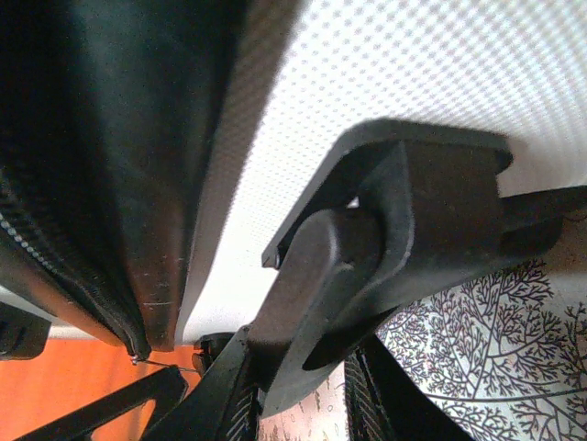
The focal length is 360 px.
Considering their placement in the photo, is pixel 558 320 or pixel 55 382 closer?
pixel 558 320

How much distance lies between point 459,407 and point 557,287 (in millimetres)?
51

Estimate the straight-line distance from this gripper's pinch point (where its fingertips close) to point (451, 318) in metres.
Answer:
0.055

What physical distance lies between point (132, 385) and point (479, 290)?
15.9 cm

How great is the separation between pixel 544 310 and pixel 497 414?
33 mm

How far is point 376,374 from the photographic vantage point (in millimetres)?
65

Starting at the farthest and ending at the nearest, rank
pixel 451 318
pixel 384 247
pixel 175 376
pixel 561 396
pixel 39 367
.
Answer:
1. pixel 39 367
2. pixel 175 376
3. pixel 451 318
4. pixel 561 396
5. pixel 384 247

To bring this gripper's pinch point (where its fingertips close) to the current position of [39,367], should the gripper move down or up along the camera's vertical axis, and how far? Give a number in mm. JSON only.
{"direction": "down", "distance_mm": 182}

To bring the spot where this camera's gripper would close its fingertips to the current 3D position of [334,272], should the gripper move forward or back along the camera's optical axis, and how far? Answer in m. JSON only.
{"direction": "back", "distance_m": 0.048}

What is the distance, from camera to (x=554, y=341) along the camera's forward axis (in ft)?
0.277

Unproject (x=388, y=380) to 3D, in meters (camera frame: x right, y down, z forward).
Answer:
(0.017, 0.028, 0.064)

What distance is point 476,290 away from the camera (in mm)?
109

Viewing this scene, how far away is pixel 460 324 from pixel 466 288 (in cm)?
1.2

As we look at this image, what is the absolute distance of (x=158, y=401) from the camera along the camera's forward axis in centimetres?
17.2

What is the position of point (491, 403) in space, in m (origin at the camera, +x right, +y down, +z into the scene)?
(0.055, 0.050, 0.099)

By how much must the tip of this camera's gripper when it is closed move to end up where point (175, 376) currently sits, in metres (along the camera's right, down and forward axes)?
(-0.062, 0.045, 0.084)

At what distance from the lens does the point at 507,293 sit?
0.323ft

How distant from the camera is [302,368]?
0.073m

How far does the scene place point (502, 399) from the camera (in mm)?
96

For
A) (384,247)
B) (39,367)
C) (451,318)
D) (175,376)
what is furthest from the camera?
(39,367)

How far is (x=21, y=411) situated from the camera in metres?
0.508

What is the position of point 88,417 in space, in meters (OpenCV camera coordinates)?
(-0.092, 0.086, 0.157)

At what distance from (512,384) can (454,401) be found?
0.080 feet

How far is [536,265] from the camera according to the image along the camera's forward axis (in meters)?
0.091

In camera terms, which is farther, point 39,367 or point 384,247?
point 39,367

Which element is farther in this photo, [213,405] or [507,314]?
[507,314]

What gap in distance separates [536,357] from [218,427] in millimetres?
80
